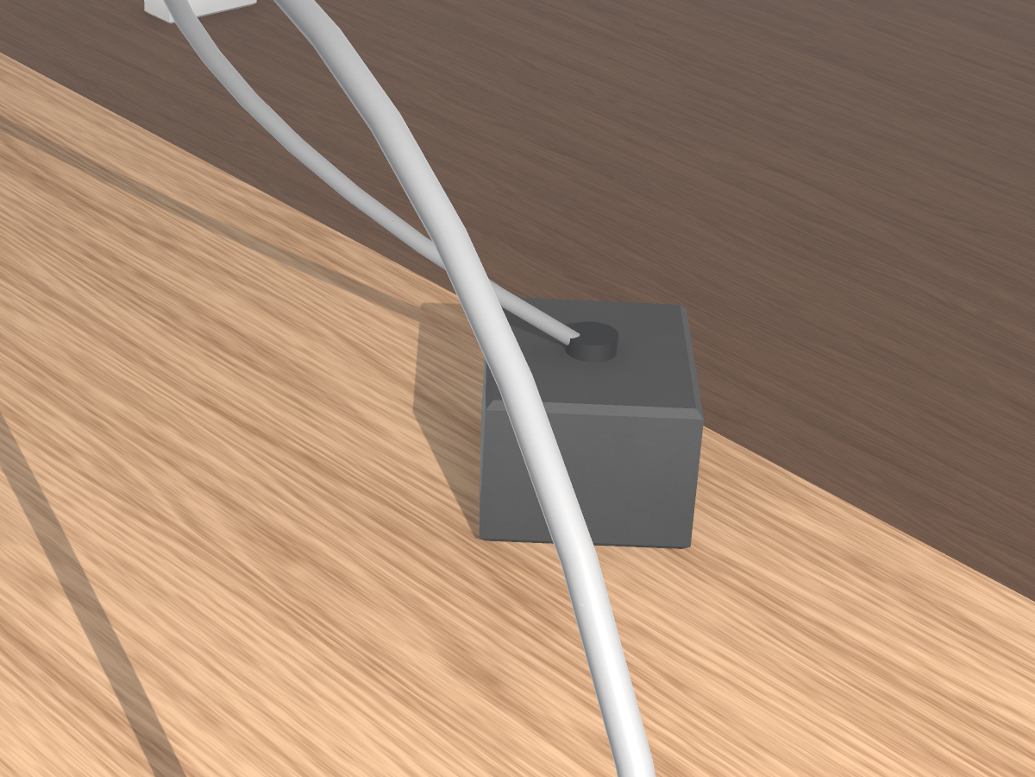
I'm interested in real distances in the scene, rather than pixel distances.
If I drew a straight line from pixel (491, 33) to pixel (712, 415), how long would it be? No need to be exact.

Roughly 1120 millimeters

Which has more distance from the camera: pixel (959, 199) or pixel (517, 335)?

Pixel (959, 199)

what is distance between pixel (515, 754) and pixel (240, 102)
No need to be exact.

Roughly 161 millimeters

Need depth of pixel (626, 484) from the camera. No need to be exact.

Roughly 583 millimeters

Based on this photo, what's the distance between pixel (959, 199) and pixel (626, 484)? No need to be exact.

Roughly 2224 millimeters

